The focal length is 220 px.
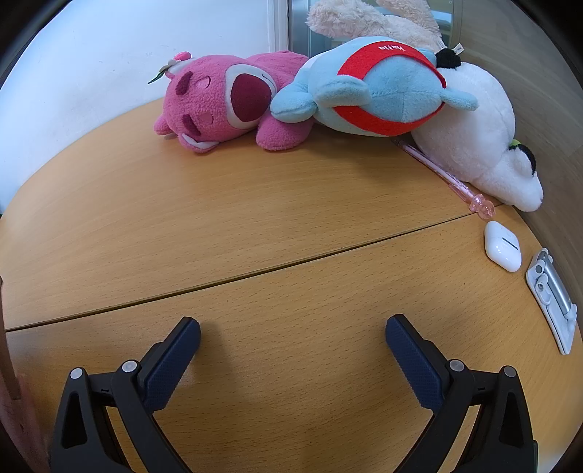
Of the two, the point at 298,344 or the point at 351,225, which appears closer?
the point at 298,344

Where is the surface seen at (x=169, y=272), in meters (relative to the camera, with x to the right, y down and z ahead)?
(-0.090, 0.015, 0.153)

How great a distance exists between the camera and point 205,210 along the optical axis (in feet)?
0.619

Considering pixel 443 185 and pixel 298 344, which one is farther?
pixel 443 185

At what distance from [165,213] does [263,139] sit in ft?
0.443

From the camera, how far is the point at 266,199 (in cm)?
19.1

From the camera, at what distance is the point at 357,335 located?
12.2 cm

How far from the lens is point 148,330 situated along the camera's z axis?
0.126 metres

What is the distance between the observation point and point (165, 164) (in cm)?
24.6

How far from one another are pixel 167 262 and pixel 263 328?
93 millimetres

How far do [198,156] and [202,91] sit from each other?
3.34 inches

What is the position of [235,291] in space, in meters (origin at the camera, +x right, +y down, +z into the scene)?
(-0.035, 0.026, 0.142)

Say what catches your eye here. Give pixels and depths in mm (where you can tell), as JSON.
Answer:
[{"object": "pink plush bear", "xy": [226, 100], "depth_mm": 202}, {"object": "blue-and-red plush", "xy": [379, 95], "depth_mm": 140}, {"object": "white plush", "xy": [485, 146]}, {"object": "white earbud case", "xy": [502, 246]}, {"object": "translucent pink pen", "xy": [443, 173], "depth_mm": 202}]

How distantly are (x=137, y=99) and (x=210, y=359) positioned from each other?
2.764 feet

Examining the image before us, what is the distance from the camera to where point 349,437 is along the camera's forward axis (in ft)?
0.287

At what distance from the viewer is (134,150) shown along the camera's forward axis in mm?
294

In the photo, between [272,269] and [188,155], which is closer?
[272,269]

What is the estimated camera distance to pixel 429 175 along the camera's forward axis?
0.209m
